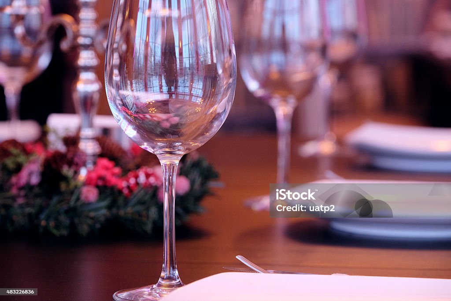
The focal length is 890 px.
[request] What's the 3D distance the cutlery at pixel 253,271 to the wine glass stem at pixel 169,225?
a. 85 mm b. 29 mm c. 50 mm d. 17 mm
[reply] a
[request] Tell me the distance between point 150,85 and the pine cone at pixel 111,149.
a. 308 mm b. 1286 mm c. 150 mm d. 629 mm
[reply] a
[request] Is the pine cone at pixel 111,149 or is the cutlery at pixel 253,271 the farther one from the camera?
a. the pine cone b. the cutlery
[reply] a
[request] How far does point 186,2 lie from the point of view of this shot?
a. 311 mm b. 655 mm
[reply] b
